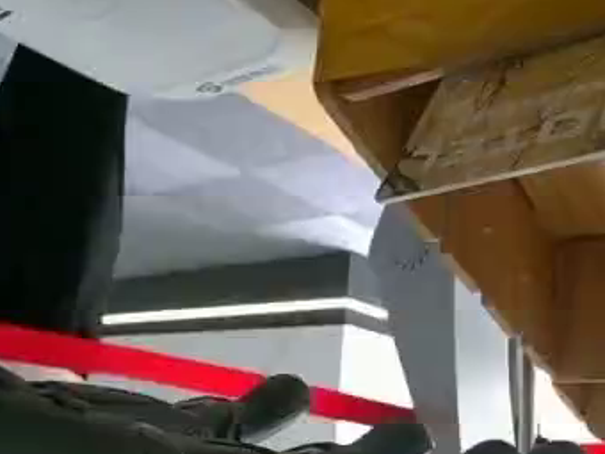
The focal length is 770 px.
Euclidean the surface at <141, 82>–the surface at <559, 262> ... 0.158 metres
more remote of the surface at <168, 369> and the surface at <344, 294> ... the surface at <344, 294>
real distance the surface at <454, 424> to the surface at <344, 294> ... 2.180 metres
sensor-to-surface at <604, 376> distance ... 0.241 metres
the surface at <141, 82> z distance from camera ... 0.272 metres
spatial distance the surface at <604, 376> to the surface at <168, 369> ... 0.834 metres
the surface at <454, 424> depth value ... 1.262 metres
